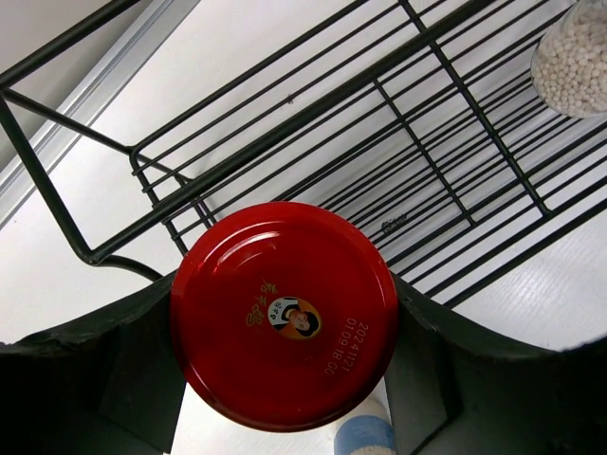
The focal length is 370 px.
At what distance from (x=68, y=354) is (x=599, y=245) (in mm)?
455

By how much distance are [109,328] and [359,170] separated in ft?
1.074

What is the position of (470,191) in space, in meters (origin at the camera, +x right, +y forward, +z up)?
(0.169, 0.374, 0.039)

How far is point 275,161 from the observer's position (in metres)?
0.384

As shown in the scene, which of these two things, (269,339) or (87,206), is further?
(87,206)

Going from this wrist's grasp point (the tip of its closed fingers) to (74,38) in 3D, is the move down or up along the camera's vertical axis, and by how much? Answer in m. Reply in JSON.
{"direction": "up", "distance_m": 0.092}

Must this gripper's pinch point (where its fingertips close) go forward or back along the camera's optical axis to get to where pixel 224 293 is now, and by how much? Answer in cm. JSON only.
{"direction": "back", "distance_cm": 4.4}

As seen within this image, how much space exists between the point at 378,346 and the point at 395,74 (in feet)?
1.127

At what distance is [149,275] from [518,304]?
1.154 feet

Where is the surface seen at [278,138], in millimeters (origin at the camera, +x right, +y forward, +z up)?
(-9, 140, 35)

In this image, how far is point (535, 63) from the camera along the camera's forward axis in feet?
0.768

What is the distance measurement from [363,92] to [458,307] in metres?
0.238

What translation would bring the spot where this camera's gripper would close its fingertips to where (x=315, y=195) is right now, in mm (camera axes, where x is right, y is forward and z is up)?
(18, 231, 52)

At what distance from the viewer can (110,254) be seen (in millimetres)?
142

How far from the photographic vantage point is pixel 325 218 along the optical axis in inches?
4.19

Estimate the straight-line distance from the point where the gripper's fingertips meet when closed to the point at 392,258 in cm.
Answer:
24.5

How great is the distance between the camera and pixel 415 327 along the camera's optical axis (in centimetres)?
9.3

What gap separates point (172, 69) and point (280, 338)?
376 mm

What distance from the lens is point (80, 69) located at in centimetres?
39.4

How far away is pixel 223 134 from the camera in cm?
38.8

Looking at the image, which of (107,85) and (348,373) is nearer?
(348,373)

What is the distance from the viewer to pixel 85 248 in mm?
140

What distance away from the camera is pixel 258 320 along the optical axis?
0.346ft

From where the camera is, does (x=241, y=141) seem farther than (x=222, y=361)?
Yes

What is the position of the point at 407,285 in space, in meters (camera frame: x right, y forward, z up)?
(0.033, 0.118, -0.017)
